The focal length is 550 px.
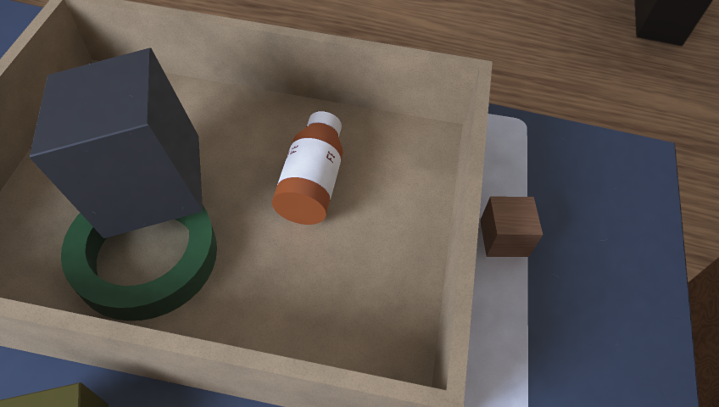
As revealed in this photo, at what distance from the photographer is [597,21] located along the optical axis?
1683 millimetres

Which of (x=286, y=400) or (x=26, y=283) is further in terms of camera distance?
(x=26, y=283)

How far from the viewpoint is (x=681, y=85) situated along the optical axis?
154.0 centimetres

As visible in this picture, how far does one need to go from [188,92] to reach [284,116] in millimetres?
99

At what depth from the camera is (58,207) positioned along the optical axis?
0.460 m

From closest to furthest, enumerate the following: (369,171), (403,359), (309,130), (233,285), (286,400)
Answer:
(286,400) → (403,359) → (233,285) → (309,130) → (369,171)

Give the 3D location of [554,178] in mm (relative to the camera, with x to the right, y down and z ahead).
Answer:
(179, -23, 507)

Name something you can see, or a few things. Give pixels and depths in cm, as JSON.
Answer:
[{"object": "cube", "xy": [510, 226], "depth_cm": 43.1}, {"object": "bottle", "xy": [310, 171], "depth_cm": 43.8}, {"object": "box", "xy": [119, 143], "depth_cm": 35.0}]

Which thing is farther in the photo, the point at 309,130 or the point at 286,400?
the point at 309,130

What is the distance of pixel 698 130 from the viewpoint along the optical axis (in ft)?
4.744

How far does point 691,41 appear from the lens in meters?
1.649

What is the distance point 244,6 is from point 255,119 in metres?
1.253

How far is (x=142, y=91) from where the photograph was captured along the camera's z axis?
14.40 inches

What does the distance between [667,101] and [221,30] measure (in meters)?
1.396

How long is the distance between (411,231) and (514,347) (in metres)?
0.122

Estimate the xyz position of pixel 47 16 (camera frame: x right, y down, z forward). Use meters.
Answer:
(-0.275, -0.165, 0.486)

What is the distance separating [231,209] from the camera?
46.8cm

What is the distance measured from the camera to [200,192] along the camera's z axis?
423mm
